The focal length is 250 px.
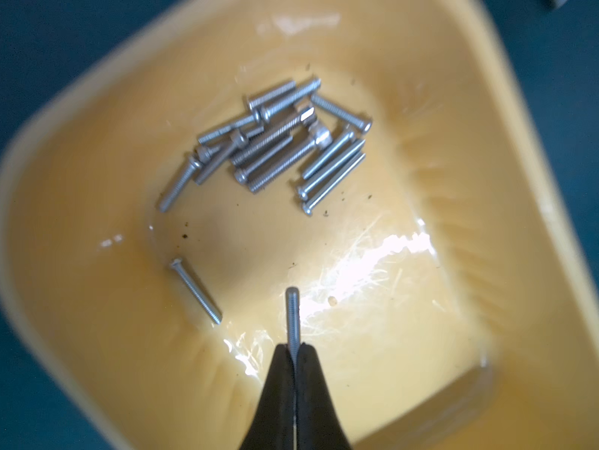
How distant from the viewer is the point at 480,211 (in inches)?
4.14

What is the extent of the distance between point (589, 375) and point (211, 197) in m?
0.176

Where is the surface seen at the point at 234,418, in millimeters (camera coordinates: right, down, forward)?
(-35, 96, 135)

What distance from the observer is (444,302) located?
0.495 ft

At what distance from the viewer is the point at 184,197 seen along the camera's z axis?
0.132 meters

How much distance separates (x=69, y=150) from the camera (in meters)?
0.078

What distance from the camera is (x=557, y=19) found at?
12.3 cm

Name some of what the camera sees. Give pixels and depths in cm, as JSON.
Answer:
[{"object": "yellow storage box", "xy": [69, 241], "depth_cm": 9.1}]

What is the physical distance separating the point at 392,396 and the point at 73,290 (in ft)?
0.580

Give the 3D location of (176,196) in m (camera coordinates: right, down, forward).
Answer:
(-0.064, -0.014, 0.131)

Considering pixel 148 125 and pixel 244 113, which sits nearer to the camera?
pixel 148 125

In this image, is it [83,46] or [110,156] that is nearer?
[110,156]

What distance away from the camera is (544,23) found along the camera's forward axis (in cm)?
12.3

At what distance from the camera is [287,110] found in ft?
0.412

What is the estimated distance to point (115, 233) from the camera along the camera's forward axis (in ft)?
0.369

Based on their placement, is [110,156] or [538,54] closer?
[110,156]

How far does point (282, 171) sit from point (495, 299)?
123mm

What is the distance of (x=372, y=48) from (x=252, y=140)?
65 mm
